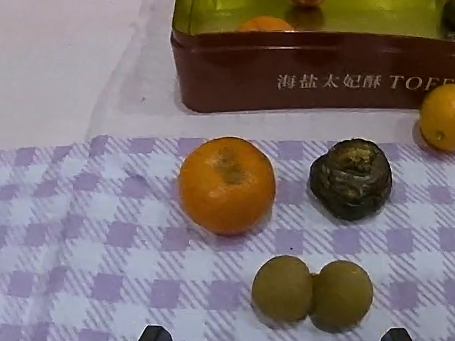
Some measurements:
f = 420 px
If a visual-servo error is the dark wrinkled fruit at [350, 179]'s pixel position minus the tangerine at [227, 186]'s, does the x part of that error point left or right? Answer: Right.
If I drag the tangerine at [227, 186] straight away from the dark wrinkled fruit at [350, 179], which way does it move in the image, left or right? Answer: Left.
